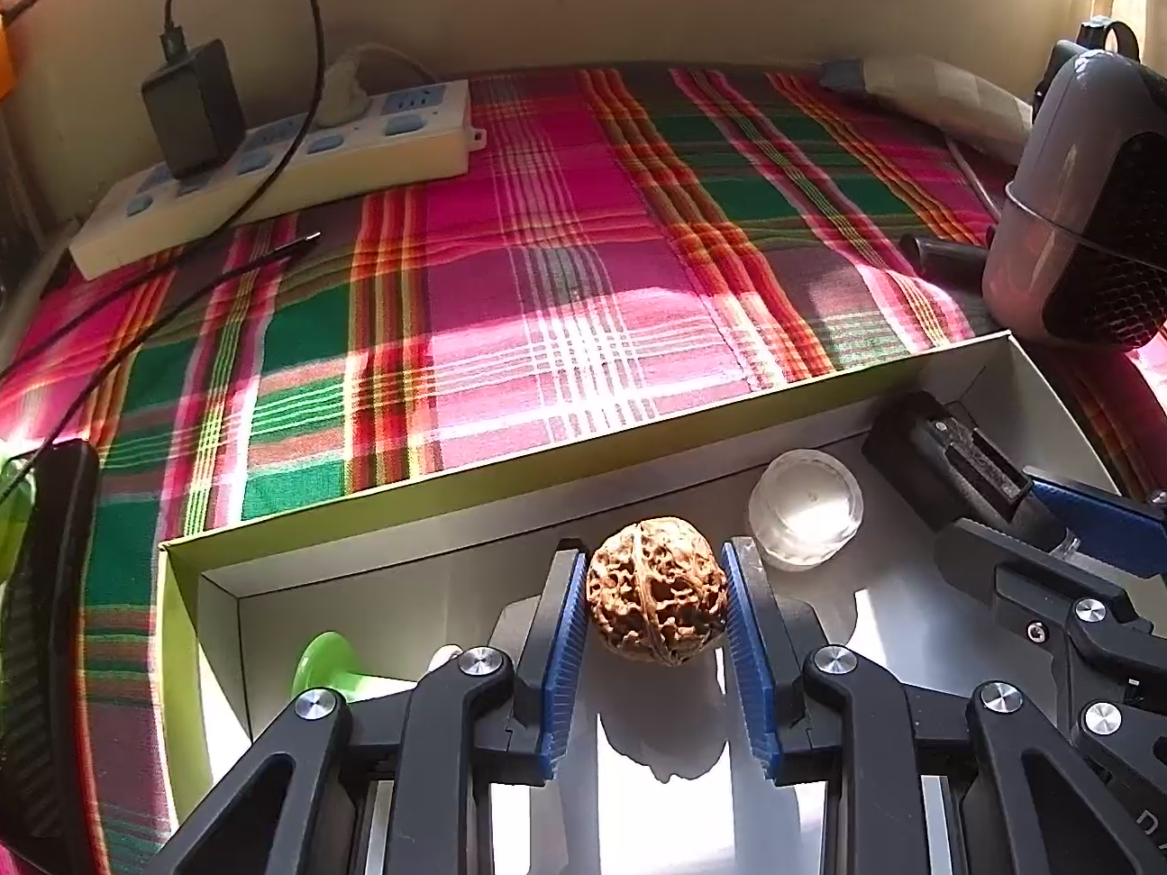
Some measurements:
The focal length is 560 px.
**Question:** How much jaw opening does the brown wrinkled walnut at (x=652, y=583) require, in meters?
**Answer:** 0.028 m

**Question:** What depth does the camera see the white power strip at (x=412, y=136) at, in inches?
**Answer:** 8.4 in

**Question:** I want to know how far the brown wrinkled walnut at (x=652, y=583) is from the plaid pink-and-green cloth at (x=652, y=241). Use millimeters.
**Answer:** 150 mm

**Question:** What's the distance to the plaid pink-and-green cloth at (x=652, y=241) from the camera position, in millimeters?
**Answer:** 214 mm

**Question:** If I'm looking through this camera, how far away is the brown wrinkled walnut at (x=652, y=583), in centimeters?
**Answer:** 10.3 cm

